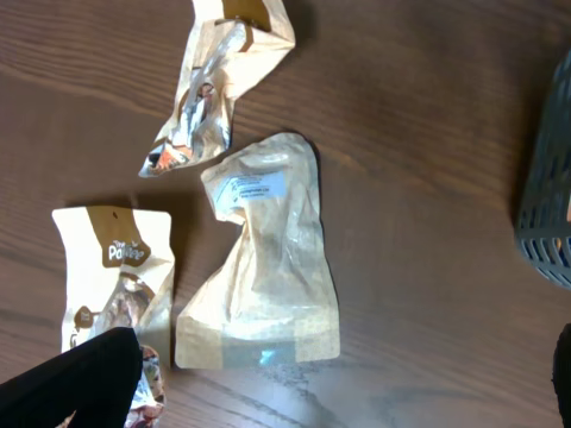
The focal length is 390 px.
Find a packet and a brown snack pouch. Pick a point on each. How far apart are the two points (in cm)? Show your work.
Packet: at (258, 319), depth ≈ 36.1 cm
Brown snack pouch: at (119, 255), depth ≈ 39.1 cm
Difference across the image ≈ 15.7 cm
Depth difference = 39.1 - 36.1 = 3.0 cm
Straight-line distance = sqrt(difference across the image^2 + depth difference^2) = sqrt(15.7^2 + 3.0^2) = 16.0 cm
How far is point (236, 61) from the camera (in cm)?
36.6
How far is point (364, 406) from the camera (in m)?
0.38
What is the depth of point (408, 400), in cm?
37.3
